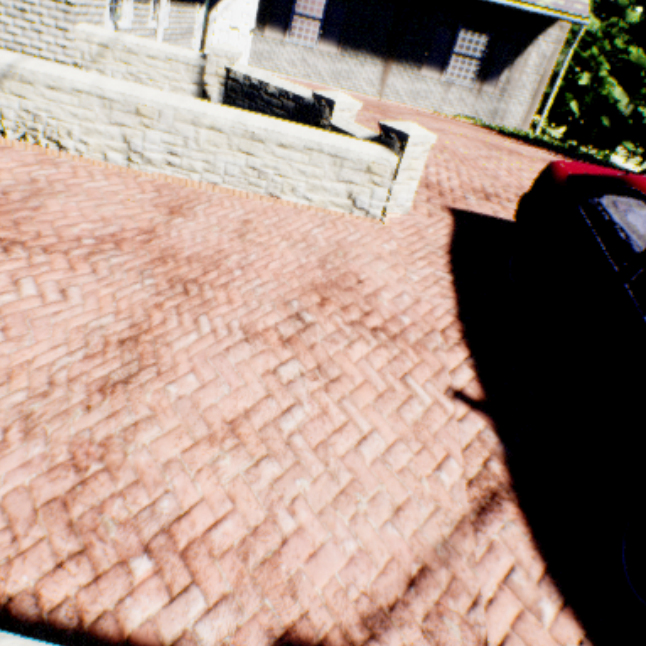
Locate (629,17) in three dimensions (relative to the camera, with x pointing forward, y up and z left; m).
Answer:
(25.82, 15.05, -14.98)

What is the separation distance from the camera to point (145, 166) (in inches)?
223

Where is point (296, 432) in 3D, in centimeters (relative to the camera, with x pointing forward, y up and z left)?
(353, -68, 18)

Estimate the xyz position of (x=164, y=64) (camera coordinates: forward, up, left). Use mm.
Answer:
(7517, 3839, 2363)

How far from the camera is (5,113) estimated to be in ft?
17.9

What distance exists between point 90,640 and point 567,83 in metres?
32.2

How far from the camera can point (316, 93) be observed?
6381 mm

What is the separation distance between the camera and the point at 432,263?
549cm

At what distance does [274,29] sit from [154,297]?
48.3ft

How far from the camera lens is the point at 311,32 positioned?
19311 millimetres

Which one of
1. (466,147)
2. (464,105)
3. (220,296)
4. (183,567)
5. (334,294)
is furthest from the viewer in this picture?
(464,105)

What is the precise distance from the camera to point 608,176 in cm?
476

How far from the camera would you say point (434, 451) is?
3.83 metres

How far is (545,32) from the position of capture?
15.5 m

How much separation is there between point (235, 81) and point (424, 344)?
199 inches

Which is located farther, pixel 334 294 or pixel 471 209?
pixel 471 209

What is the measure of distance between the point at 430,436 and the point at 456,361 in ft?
2.86

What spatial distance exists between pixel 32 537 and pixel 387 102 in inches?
639

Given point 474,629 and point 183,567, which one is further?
point 474,629

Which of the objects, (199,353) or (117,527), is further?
(199,353)

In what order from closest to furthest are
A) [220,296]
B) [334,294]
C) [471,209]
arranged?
[220,296] → [334,294] → [471,209]

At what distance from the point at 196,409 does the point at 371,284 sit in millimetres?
2164

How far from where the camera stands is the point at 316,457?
3.45 meters
